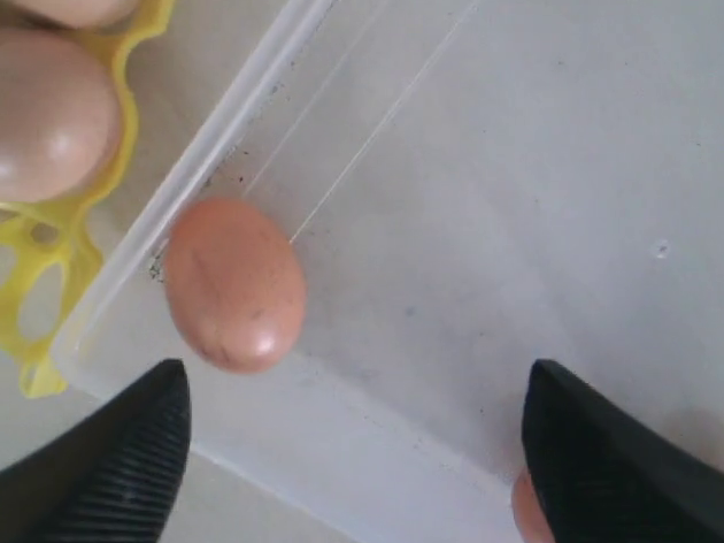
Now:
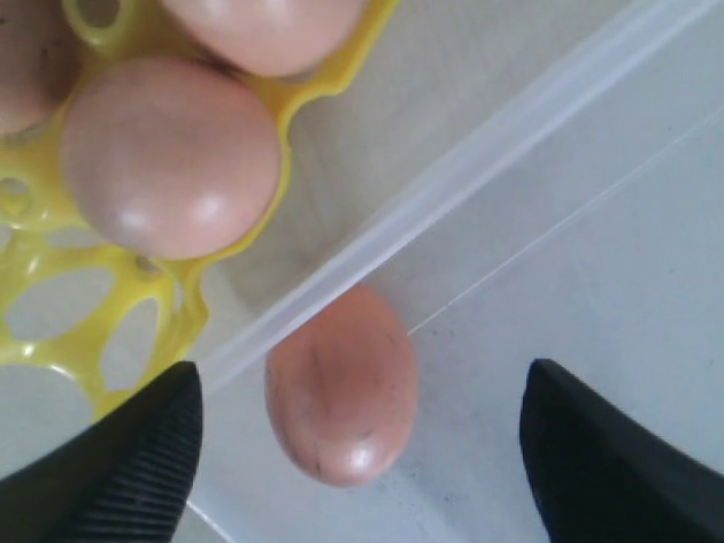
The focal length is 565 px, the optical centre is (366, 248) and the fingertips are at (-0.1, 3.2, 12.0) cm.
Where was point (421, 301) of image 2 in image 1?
[294, 207]
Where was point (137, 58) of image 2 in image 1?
out of view
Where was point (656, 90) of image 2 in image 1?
out of view
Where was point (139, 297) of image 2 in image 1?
[43, 264]
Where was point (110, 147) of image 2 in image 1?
out of view
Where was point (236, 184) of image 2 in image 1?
[79, 121]
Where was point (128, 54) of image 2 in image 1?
out of view
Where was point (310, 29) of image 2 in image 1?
out of view
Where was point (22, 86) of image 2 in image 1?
out of view
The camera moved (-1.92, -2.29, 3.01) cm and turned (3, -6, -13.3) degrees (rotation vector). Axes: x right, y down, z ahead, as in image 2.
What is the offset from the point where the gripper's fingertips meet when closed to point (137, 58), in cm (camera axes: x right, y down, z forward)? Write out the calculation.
Match in image 1: out of view, so can't triangulate
Depth ≈ 11.3 cm
Right of the camera = (x − centre x) × depth ÷ focal length = (137 − 366) × 11.3 ÷ 565 = -4.6 cm
Down from the camera = (y − centre y) × depth ÷ focal length = (58 − 248) × 11.3 ÷ 565 = -3.8 cm
From the fingertips = (right, down, depth) − fingertips = (-4.6, -3.8, 11.3) − (-0.1, 3.2, 12.0) = (-4.5, -7.0, -0.7) cm
Between the fingers? no
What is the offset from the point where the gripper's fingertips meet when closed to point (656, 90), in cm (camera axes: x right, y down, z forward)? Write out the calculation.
Match in image 1: out of view, so can't triangulate
Depth ≈ 15.9 cm
Right of the camera = (x − centre x) × depth ÷ focal length = (656 − 366) × 15.9 ÷ 565 = 8.2 cm
Down from the camera = (y − centre y) × depth ÷ focal length = (90 − 248) × 15.9 ÷ 565 = -4.4 cm
From the fingertips = (right, down, depth) − fingertips = (8.2, -4.4, 15.9) − (-0.1, 3.2, 12.0) = (8.3, -7.6, 3.9) cm
Between the fingers? no
